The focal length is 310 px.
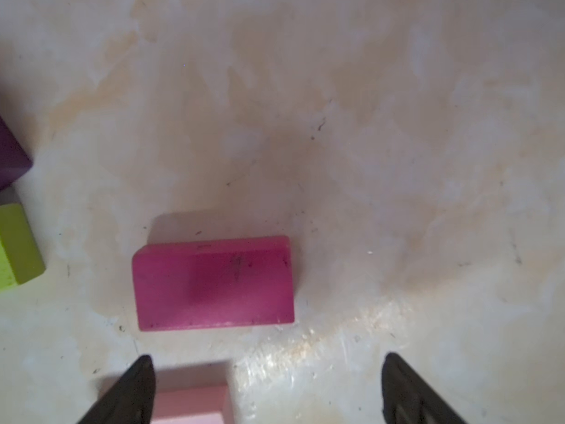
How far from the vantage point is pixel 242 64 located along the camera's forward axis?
0.396 feet

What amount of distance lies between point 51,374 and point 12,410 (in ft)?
0.083

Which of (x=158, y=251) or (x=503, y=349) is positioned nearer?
(x=158, y=251)

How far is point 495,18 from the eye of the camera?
123mm

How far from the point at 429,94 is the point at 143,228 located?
0.127 metres

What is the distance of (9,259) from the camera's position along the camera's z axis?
11.1cm

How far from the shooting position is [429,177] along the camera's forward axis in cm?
13.0

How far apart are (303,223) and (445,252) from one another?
0.061 metres

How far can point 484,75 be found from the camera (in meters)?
0.126

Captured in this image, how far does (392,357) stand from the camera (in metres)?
0.101

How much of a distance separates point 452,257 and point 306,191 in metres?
0.067

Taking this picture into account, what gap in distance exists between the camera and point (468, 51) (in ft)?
0.408

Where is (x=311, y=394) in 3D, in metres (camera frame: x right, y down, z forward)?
(0.012, 0.075, 0.141)

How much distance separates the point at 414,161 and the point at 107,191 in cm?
12.7

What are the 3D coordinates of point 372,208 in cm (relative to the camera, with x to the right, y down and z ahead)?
(3.7, -0.2, 13.1)

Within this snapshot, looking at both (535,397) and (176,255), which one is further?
(535,397)

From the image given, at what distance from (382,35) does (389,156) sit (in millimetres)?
44

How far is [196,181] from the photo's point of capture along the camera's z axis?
4.96 inches

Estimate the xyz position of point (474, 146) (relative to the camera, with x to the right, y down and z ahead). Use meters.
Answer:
(0.077, -0.025, 0.130)

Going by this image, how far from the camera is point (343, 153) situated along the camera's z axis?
0.418 feet

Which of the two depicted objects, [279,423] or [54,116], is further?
[279,423]
